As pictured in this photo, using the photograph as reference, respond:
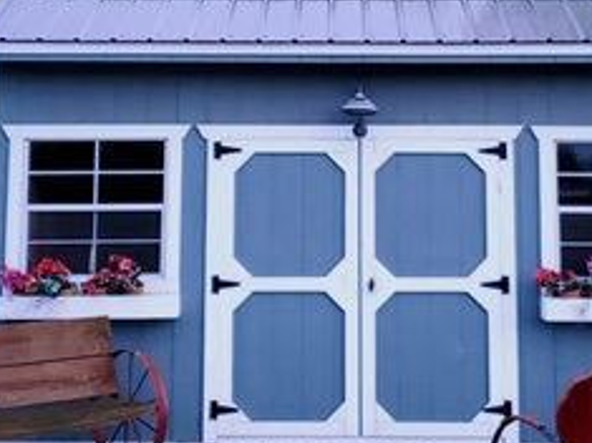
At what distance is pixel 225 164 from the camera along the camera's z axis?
5.72 m

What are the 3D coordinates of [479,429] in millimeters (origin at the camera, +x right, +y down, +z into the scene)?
(1243, 1405, 5625)

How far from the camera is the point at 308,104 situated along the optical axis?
579 cm

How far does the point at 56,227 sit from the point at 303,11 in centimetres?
239

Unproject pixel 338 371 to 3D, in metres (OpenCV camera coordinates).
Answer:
(0.29, 1.02, 5.65)

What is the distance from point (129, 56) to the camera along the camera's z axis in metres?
5.58

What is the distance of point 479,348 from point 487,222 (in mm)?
861

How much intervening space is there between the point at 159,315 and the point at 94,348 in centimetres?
56

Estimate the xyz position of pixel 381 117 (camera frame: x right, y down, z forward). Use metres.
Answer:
(0.60, -0.73, 5.78)

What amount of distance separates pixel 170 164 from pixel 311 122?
1026mm

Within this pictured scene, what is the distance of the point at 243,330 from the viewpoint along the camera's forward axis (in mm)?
5667

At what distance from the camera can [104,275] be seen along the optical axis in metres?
5.53

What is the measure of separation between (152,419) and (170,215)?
140cm

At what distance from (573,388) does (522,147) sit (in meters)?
2.86

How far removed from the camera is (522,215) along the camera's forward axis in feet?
18.7

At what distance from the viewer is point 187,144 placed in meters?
5.74

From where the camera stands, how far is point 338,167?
226 inches

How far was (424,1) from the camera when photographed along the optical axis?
6304mm
